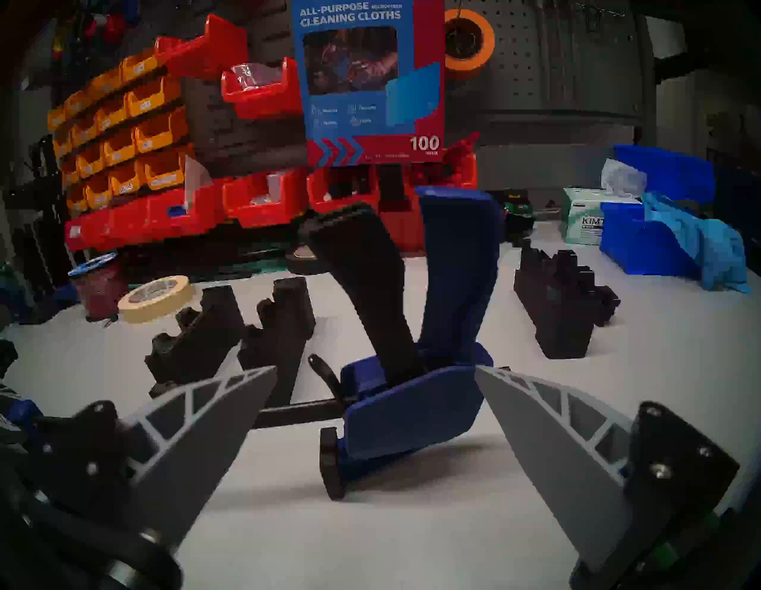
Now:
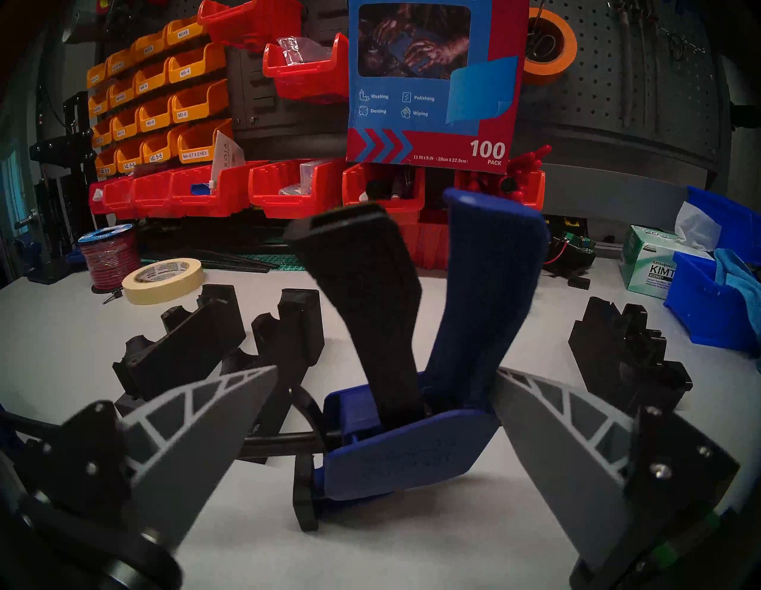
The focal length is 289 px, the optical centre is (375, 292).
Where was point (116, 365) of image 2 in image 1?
[148, 358]
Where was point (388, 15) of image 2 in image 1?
[328, 41]
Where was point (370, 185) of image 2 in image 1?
[332, 186]
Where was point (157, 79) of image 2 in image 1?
[119, 114]
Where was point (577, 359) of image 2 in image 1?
[522, 301]
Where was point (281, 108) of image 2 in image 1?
[239, 129]
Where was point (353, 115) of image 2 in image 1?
[309, 129]
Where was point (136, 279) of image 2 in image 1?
[130, 300]
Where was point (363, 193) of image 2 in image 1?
[326, 194]
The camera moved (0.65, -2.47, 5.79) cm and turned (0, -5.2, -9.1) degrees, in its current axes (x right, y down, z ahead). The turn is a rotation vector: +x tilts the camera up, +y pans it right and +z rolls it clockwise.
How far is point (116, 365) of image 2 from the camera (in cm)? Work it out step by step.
Match in image 1: (148, 358)
Lens distortion: too large to triangulate
Depth ≈ 17.1 cm
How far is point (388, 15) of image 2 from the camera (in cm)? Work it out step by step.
Match in image 1: (328, 41)
Lens distortion: too large to triangulate
Depth ≈ 24.3 cm
